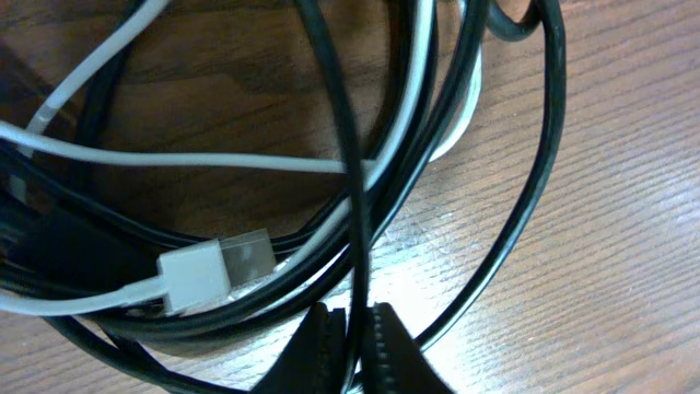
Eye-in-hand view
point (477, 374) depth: 15 centimeters
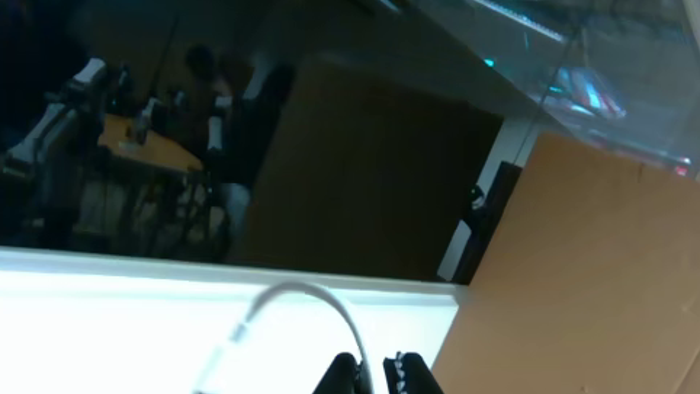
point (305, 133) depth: 66 centimeters
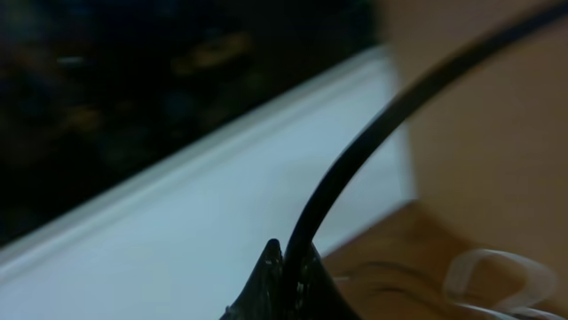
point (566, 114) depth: 29 centimeters
